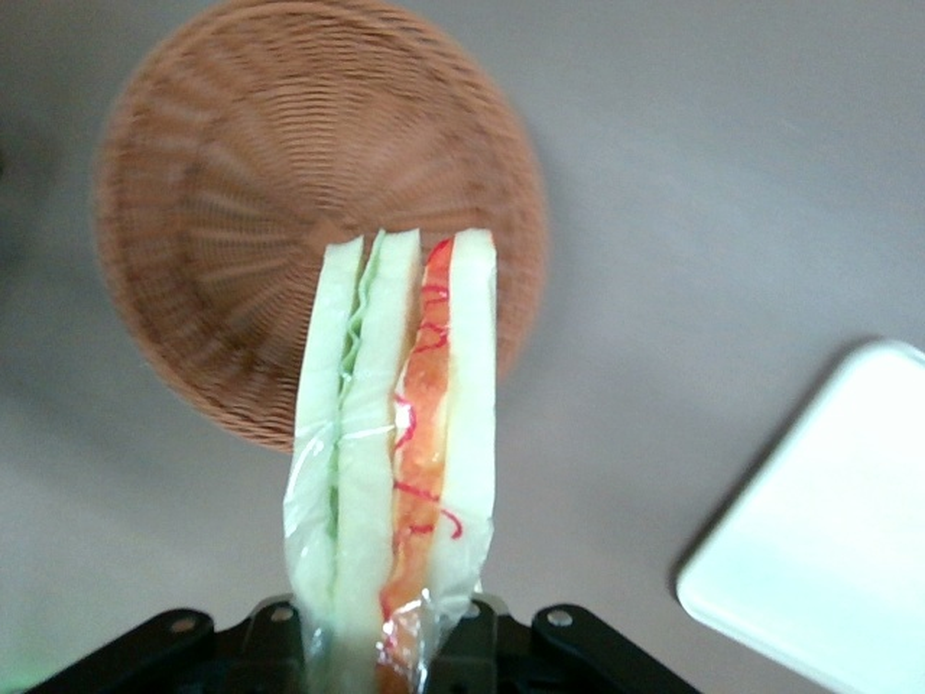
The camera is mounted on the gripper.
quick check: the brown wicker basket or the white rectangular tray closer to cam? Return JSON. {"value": "brown wicker basket"}
